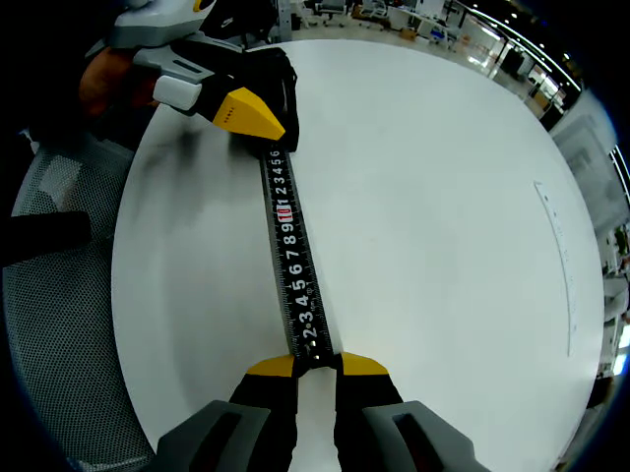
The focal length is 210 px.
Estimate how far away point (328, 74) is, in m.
0.21
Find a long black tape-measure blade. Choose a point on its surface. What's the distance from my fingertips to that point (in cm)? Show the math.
Where the fingertips would meet: pixel (323, 346), depth ≈ 12.5 cm
Long black tape-measure blade: pixel (296, 277), depth ≈ 12.0 cm
Ahead = object depth - fingertip depth = 12.0 - 12.5 = -0.5 cm
Right of the fingertips ≈ -1.6 cm
Down from the fingertips ≈ -4.6 cm
Straight-line distance = √(ahead² + right² + down²) = √((-0.5)² + (-1.6)² + (-4.6)²) = 4.9 cm
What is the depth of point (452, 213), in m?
0.16
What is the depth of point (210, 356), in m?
0.12
